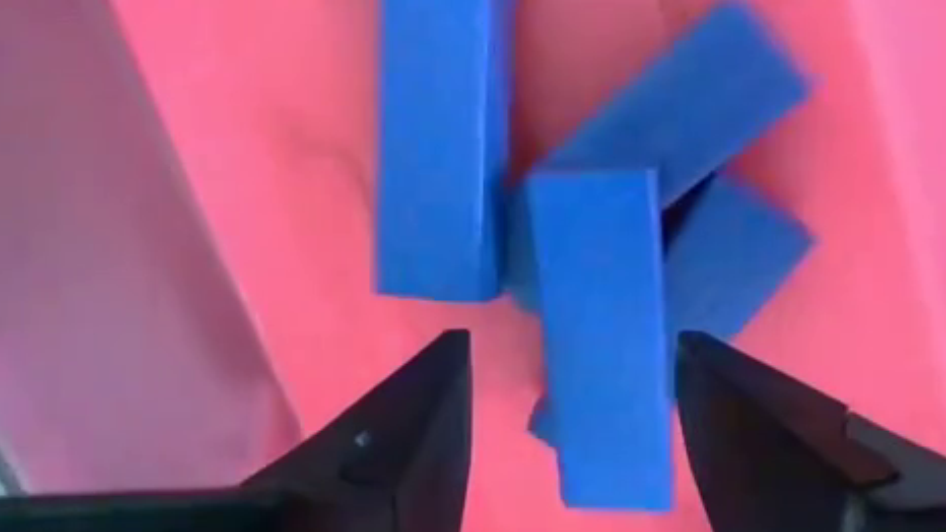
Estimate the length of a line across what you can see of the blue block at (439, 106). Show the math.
True size ≈ 2.6 cm
Opposite edges: (381, 105), (507, 108)
Size in pixels = √((507 − 381)² + (108 − 105)²) = 126 px
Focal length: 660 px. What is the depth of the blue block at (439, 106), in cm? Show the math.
Distance from the camera = focal length × true size / size in pixels = 660 × 2.6 / 126 = 13.6 cm
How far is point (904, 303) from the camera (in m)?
0.15
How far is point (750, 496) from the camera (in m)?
0.08
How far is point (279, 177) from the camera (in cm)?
17.2
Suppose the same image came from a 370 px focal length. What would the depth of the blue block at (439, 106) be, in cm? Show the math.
Distance from the camera = focal length × true size / size in pixels = 370 × 2.6 / 126 = 7.6 cm
